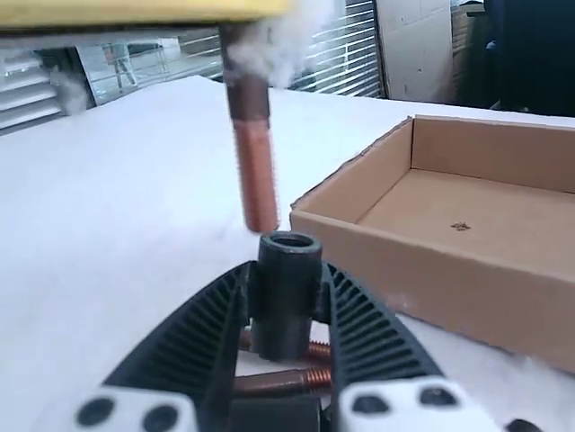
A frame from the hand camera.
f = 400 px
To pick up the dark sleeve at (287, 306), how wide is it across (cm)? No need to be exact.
2 centimeters
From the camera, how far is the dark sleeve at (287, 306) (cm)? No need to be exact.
12 centimeters
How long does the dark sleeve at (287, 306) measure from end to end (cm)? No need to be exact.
4 centimeters
